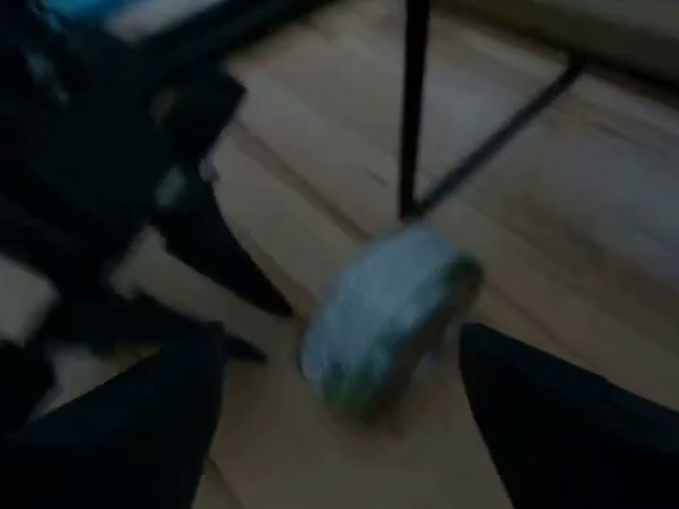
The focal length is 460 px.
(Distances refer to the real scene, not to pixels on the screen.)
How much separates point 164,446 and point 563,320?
0.734ft

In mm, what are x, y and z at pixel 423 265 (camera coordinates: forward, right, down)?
(190, 33, 4)

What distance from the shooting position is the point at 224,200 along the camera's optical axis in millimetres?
310

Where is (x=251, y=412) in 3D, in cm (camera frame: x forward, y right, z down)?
(22.3, -4.4, 7.8)

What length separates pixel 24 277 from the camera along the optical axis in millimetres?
280

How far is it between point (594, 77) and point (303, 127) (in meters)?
0.222

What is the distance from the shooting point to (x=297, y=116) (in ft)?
1.172

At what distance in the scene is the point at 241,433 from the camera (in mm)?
218

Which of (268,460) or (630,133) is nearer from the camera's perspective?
(268,460)

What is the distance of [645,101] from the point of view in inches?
13.40

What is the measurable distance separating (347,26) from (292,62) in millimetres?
71

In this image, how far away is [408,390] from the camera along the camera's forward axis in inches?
8.92

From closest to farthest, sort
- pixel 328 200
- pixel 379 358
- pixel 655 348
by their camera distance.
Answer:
pixel 379 358, pixel 655 348, pixel 328 200

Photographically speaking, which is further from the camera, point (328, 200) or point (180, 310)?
point (328, 200)

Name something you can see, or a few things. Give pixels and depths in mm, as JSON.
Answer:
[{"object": "edge-standing tin", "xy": [388, 318], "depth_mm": 180}]

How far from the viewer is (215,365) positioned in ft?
0.318

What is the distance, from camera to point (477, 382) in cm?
10.3
